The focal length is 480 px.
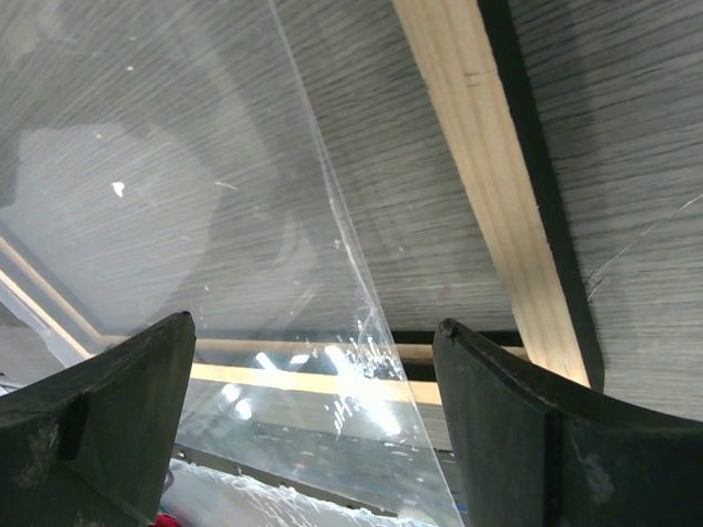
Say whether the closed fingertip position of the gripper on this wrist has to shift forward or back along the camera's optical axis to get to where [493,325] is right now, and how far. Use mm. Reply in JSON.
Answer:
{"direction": "forward", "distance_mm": 24}

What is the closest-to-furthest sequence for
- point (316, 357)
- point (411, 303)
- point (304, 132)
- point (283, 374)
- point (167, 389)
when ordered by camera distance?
point (167, 389)
point (304, 132)
point (411, 303)
point (316, 357)
point (283, 374)

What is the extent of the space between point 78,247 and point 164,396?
0.187m

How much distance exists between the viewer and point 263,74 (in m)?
0.139

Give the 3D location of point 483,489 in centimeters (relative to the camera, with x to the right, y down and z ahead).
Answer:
(2.9, 5.0, 10.6)

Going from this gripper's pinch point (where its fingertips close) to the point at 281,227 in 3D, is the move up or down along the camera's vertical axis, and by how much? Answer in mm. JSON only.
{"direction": "up", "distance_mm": 34}

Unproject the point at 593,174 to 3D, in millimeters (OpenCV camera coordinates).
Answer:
(60, -22, 122)

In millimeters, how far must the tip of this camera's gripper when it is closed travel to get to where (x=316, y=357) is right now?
93

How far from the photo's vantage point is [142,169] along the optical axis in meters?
0.192

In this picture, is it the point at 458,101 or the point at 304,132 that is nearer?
the point at 458,101

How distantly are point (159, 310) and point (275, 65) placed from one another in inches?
7.42

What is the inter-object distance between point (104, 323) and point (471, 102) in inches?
12.16

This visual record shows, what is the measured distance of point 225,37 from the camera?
135 millimetres

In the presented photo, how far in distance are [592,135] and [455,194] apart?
0.127 feet

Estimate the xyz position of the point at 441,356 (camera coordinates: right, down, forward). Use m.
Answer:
(0.026, 0.028, 0.142)

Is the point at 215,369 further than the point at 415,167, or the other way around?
the point at 215,369

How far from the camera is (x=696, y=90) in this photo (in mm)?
102

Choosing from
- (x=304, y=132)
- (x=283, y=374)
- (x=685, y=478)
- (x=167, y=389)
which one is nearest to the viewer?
(x=685, y=478)

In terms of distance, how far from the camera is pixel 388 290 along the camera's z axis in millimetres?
183

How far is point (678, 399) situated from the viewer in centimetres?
16.2

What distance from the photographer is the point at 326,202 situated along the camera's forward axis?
16.4 cm

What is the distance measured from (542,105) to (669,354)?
0.091m

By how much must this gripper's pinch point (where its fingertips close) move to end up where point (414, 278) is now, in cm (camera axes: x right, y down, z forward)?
(3.5, -1.5, 2.4)

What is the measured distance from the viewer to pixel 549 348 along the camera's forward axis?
0.146 meters

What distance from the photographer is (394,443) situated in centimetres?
26.4

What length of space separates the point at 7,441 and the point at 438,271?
0.132 meters
